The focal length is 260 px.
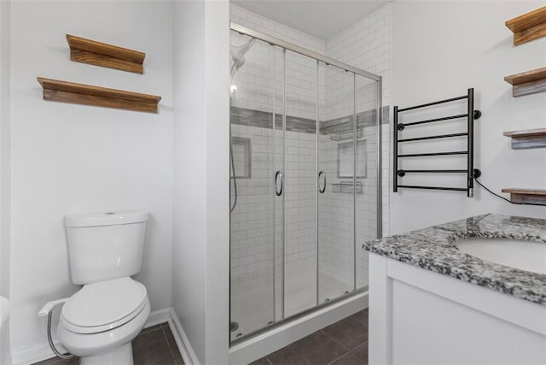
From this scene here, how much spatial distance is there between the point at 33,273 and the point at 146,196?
77 cm

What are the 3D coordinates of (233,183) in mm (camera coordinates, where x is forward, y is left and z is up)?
(1654, 252, -5)

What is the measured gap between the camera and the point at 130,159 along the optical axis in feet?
6.15

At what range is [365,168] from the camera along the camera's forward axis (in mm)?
2314

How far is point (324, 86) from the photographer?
6.81 feet

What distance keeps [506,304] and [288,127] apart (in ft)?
5.11

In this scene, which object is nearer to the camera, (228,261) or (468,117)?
(228,261)

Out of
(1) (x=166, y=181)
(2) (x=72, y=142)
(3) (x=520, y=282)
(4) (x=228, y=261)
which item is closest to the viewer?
(3) (x=520, y=282)

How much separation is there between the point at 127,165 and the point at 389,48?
2.36 metres

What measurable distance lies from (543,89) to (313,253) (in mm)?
1713

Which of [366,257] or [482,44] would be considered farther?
[366,257]

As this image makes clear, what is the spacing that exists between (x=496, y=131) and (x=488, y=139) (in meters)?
0.06

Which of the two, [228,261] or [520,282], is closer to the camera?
[520,282]

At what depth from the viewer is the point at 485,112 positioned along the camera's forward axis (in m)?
1.70

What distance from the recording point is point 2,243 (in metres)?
1.44

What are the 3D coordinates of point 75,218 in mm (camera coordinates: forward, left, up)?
(1592, 1207, -219)

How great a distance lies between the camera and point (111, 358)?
51.8 inches

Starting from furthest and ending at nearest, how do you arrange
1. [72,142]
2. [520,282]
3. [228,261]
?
[72,142]
[228,261]
[520,282]

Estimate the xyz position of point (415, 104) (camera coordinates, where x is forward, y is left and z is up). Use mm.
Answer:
(2100, -1152, 626)

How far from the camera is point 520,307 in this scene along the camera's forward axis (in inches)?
20.9

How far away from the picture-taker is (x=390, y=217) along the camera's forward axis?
2312mm

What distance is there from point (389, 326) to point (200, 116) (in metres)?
1.25

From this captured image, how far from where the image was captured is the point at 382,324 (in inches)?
31.0
